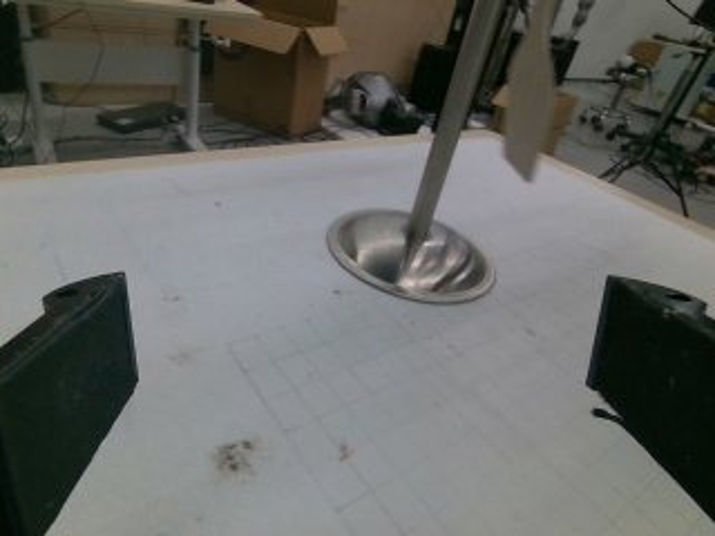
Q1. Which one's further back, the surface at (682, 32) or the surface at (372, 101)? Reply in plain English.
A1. Of the surface at (682, 32) and the surface at (372, 101), the camera is farther from the surface at (682, 32).

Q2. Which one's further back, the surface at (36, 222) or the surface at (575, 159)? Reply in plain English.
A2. Of the surface at (36, 222) and the surface at (575, 159), the camera is farther from the surface at (575, 159).

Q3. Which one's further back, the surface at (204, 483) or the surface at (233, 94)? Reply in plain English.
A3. Of the surface at (204, 483) and the surface at (233, 94), the camera is farther from the surface at (233, 94).

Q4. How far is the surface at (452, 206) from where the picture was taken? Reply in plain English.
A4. Seen from the camera, the surface at (452, 206) lies at a depth of 0.54 metres.

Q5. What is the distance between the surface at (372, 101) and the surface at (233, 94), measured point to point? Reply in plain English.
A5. The surface at (233, 94) lies at a distance from the surface at (372, 101) of about 0.73 metres.

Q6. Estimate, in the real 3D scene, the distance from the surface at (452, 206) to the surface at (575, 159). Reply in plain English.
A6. A straight line from the surface at (452, 206) to the surface at (575, 159) would be 2.90 metres long.

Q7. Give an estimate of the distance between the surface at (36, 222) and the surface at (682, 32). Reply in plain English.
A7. The surface at (36, 222) and the surface at (682, 32) sit about 4.46 metres from each other.

